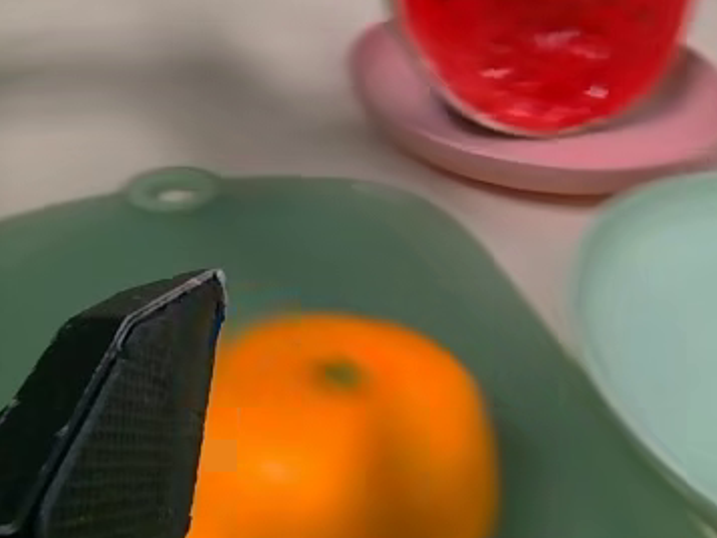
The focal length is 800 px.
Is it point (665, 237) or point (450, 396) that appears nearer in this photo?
point (450, 396)

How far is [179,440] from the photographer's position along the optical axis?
0.09 m

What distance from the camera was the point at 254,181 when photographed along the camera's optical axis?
334 mm

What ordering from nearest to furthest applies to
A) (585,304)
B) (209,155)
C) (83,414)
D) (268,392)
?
(83,414), (268,392), (585,304), (209,155)

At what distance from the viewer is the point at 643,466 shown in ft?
0.72

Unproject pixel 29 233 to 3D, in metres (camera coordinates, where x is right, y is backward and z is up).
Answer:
(-0.120, -0.297, 0.013)

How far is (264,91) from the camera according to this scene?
40.8cm

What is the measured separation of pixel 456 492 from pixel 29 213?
213 mm

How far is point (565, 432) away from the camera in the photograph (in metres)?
0.23

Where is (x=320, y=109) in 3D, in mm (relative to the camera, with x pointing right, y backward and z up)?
(-18, -396, 80)

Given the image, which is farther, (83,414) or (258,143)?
(258,143)

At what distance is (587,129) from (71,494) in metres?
0.37

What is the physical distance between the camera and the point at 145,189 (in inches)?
12.71

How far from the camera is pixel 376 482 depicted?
160 mm

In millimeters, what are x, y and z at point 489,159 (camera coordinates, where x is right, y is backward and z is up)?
(57, -342, 48)

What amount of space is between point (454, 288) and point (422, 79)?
0.588 ft

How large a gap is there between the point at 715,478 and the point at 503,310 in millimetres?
88

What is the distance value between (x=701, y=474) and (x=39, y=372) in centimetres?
19.9

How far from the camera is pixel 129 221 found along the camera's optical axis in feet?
1.00

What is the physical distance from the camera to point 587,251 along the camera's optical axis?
0.29 m

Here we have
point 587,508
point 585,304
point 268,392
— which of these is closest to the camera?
point 268,392

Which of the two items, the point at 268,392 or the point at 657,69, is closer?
the point at 268,392
